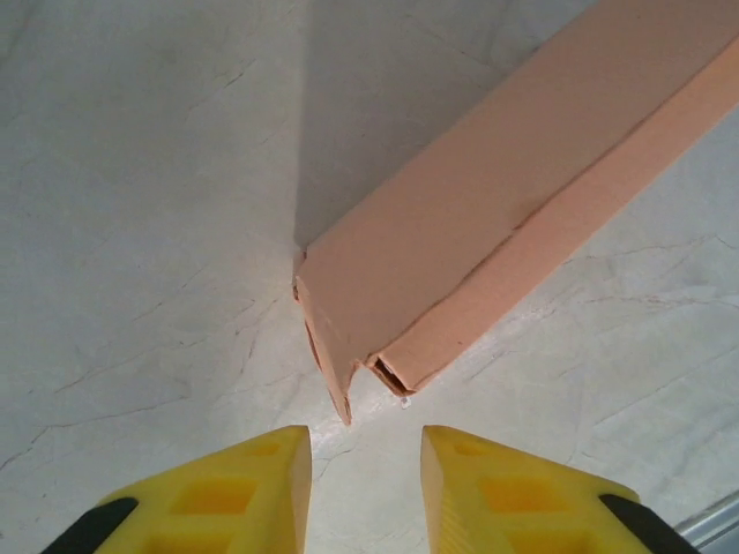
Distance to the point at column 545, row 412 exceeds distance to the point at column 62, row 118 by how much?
2.5 inches.
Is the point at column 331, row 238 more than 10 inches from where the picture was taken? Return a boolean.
False
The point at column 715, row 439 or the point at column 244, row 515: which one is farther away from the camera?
The point at column 715, row 439.
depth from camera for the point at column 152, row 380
8.1 inches.
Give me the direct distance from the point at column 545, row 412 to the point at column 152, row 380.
7.9 inches.
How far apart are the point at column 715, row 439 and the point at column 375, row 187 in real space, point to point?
10.1 inches.
